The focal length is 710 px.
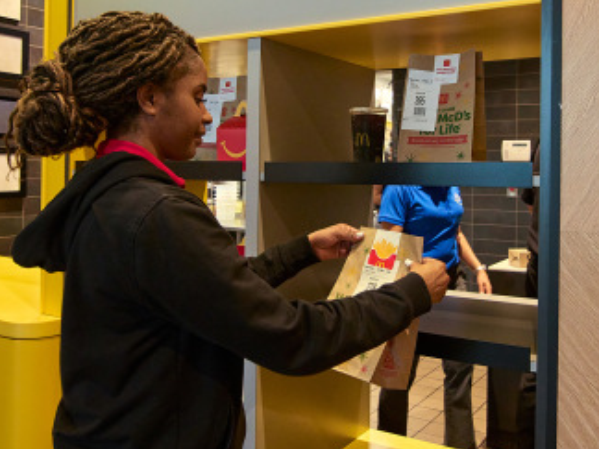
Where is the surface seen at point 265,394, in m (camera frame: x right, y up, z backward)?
(-0.09, -0.48, -2.06)

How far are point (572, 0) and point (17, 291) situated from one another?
247 centimetres

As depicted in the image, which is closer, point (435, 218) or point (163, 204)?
point (163, 204)

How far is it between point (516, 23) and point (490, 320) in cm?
89

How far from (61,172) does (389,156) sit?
135 cm

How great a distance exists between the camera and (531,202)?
7.20 ft

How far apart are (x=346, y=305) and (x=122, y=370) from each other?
411 millimetres

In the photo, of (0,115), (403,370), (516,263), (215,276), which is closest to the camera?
(215,276)

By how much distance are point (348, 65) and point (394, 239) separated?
0.89m

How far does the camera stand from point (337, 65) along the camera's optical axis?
7.52 ft

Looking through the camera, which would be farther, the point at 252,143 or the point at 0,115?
the point at 0,115

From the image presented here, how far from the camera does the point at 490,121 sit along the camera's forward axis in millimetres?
6932

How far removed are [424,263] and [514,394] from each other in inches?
88.3

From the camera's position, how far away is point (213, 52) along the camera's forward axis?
88.2 inches

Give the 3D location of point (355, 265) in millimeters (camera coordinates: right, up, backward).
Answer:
(141, -97, -1731)

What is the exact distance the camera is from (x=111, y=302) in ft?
4.20

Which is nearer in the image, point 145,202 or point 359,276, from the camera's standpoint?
point 145,202

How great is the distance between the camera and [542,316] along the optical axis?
4.90 feet

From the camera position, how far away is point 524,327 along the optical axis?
2.02 metres

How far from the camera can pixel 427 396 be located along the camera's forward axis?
204 inches

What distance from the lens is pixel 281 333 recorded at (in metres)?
1.22

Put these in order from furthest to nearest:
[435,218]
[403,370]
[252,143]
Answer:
[435,218], [252,143], [403,370]

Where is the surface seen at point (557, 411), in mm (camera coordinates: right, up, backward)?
(545, -391, -1478)
